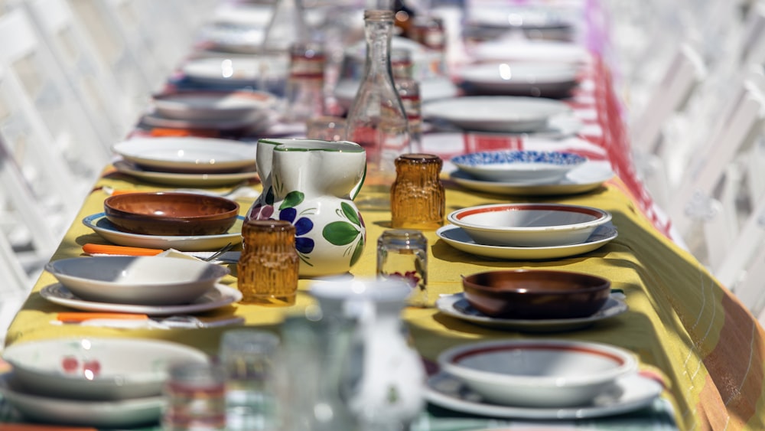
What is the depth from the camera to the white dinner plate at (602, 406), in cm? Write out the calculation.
Edges: (425, 394), (659, 396)
Actual size parallel to the image plane ≈ 26.9 cm
Size in the image = √((659 − 425)² + (396 − 394)²) = 234 px
Focal length ≈ 2160 px
Distance = focal length × actual size / size in the image = 2160 × 26.9 / 234 = 248.3 cm
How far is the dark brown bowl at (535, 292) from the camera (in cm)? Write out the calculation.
Edges: (463, 294), (610, 294)
Actual size parallel to the image plane ≈ 18.4 cm
Size in the image = 610 − 463 = 147 px
Distance = focal length × actual size / size in the image = 2160 × 18.4 / 147 = 270.4 cm
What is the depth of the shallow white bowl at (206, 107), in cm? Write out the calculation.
Edges: (154, 107), (273, 105)
Actual size parallel to the image plane ≈ 23.2 cm
Size in the image = √((273 − 154)² + (107 − 105)²) = 119 px
Distance = focal length × actual size / size in the image = 2160 × 23.2 / 119 = 421.1 cm
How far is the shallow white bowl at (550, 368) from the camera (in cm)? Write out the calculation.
Edges: (440, 367), (638, 367)
Actual size parallel to the image plane ≈ 23.1 cm
Size in the image = 638 − 440 = 198 px
Distance = focal length × actual size / size in the image = 2160 × 23.1 / 198 = 252.0 cm
